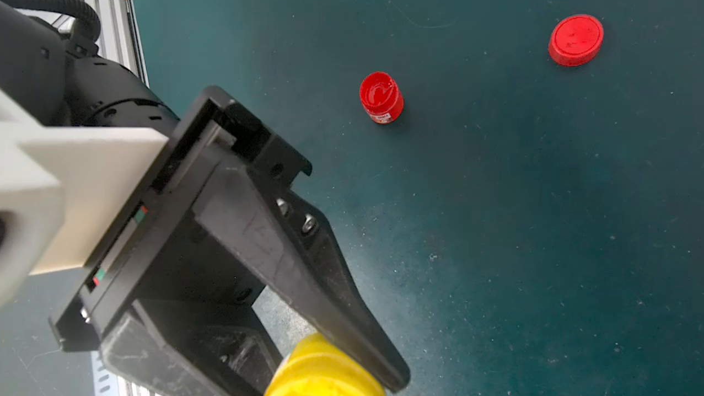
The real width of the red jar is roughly 0.032 meters.
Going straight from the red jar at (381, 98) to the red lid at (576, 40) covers 0.148 meters.
